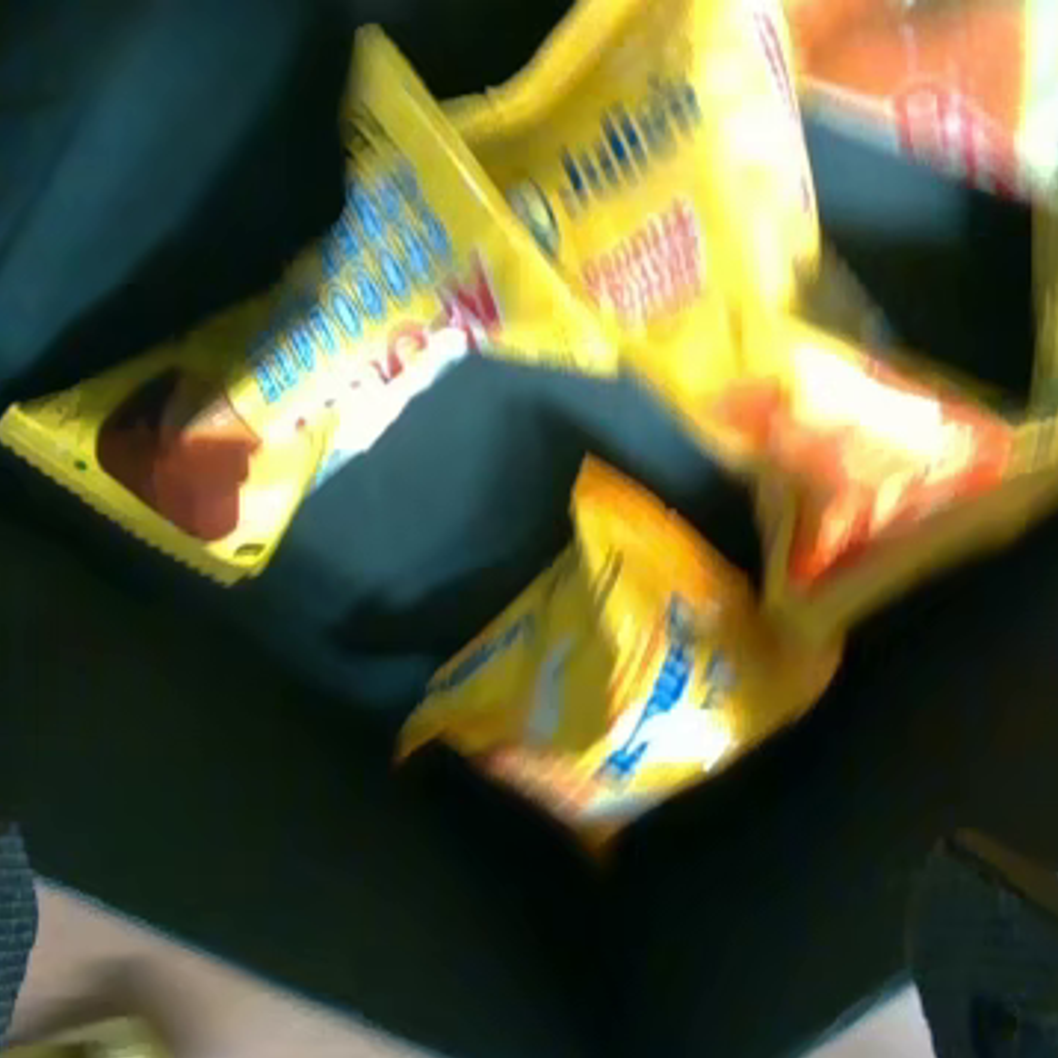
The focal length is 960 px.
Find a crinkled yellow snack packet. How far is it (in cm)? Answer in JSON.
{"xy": [639, 146], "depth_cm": 13.1}
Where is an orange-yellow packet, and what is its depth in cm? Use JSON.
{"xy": [908, 477], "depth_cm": 14.6}
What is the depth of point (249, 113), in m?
0.159
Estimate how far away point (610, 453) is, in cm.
18.8
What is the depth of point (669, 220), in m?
0.134
